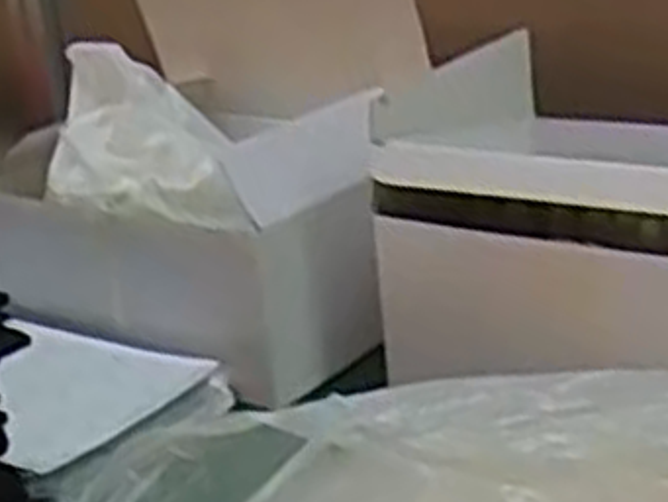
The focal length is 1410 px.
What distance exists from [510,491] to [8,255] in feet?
1.94

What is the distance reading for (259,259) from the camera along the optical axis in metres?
0.77

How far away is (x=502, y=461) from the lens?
1.245 feet

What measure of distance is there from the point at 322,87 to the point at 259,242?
8.12 inches

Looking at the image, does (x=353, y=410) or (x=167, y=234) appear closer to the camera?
(x=353, y=410)

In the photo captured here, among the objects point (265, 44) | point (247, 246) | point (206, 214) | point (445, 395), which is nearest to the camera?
point (445, 395)

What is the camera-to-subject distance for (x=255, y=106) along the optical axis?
39.88 inches

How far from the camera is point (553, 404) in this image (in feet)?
1.25

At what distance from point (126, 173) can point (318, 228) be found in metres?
0.14

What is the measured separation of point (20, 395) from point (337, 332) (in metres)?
0.18

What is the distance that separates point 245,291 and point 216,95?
0.27m

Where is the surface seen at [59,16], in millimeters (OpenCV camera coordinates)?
(-237, -202, 1210)

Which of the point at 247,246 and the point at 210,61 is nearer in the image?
the point at 247,246

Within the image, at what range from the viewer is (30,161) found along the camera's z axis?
2.914 ft

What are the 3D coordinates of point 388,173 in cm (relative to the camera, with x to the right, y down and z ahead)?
(2.9, -4.1, 74.8)

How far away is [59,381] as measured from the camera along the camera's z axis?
78.3 centimetres

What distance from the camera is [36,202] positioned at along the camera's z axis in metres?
0.88

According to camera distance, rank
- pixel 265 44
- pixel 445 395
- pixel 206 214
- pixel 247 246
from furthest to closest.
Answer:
pixel 265 44 > pixel 206 214 > pixel 247 246 > pixel 445 395

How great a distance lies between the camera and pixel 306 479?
1.429 ft

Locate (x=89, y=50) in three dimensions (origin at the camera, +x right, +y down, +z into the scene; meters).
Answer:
(-0.153, -0.125, 0.875)

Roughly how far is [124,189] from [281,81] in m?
0.17

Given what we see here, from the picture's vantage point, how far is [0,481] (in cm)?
68.5

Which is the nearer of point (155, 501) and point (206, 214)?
point (155, 501)
